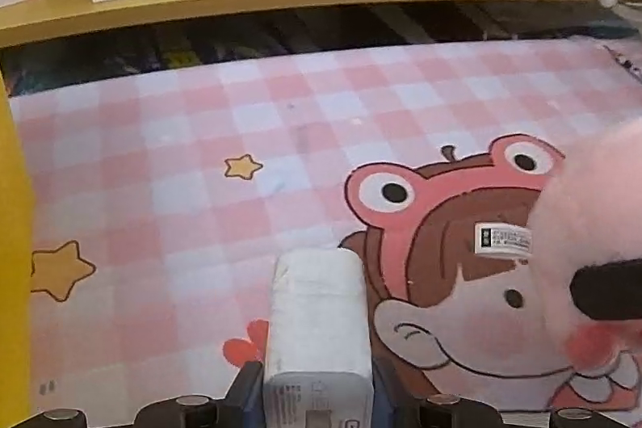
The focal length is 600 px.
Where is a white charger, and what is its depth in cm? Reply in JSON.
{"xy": [319, 394], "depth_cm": 13.3}
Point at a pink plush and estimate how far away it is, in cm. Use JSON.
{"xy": [637, 190], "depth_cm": 16.9}
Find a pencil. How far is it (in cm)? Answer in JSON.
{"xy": [628, 65], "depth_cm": 44.0}
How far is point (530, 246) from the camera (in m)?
0.20
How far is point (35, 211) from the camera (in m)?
0.29
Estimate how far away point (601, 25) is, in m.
0.52
